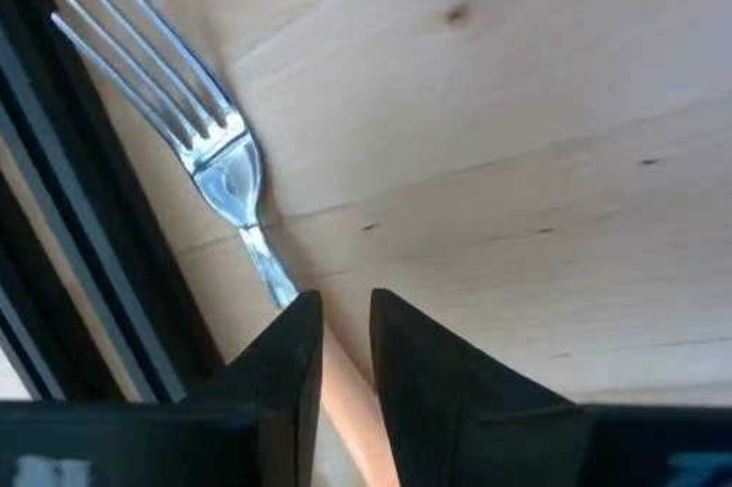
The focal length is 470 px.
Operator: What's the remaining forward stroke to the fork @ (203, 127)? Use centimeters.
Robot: It's 2.6 centimeters.
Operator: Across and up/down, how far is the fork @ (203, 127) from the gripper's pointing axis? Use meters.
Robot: Shift 0.035 meters left and 0.039 meters up.
